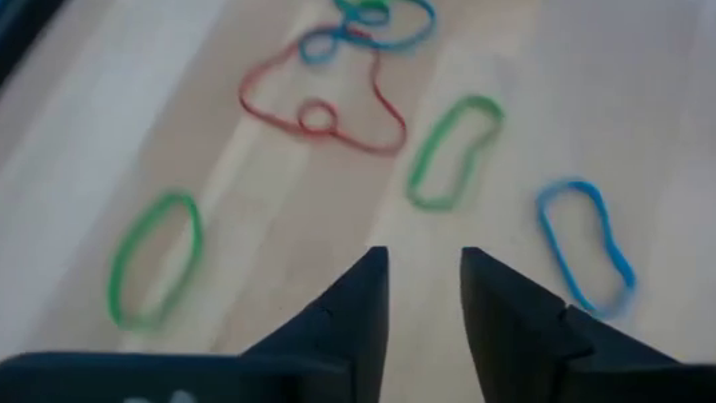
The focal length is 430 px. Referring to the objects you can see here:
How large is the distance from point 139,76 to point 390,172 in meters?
0.162

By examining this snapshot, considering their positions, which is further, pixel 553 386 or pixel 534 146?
pixel 534 146

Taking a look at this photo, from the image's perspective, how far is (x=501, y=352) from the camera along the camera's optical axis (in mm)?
77

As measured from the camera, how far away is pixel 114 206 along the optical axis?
0.237 meters

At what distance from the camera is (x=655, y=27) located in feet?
0.834

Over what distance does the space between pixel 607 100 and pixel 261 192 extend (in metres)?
0.203

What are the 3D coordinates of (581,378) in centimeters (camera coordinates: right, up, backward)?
(2.7, -2.2, -5.2)

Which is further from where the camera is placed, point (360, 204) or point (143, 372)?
point (360, 204)

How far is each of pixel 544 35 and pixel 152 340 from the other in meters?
0.276

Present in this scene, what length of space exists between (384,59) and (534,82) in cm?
8.9

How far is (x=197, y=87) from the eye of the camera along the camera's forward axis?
0.839ft

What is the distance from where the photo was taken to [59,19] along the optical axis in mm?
274

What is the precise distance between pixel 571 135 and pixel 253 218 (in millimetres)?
181

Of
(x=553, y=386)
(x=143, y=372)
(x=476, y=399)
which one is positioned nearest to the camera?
(x=143, y=372)

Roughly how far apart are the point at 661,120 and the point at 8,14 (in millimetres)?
386

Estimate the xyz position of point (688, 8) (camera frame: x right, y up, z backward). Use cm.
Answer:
(20.5, 12.0, -25.7)

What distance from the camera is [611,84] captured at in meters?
0.244

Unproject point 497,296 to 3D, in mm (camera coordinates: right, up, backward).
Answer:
(25, -17, -78)

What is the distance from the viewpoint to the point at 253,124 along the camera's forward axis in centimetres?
24.7

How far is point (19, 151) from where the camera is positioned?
0.249 m

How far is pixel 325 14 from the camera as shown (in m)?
0.267

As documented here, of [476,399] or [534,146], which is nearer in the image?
[476,399]

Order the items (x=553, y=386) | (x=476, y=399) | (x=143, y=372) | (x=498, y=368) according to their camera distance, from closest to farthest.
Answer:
1. (x=143, y=372)
2. (x=553, y=386)
3. (x=498, y=368)
4. (x=476, y=399)
